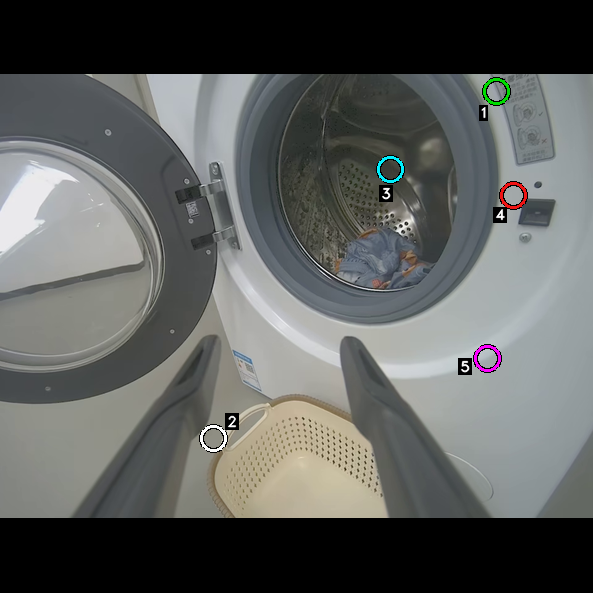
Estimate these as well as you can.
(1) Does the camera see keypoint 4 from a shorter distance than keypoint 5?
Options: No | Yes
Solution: Yes
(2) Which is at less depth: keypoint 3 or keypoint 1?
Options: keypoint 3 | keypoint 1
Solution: keypoint 1
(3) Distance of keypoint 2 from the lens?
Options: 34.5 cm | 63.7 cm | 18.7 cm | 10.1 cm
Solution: 63.7 cm
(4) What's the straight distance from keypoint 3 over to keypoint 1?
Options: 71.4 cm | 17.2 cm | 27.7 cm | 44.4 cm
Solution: 44.4 cm
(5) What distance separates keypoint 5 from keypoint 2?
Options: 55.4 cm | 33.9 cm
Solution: 55.4 cm
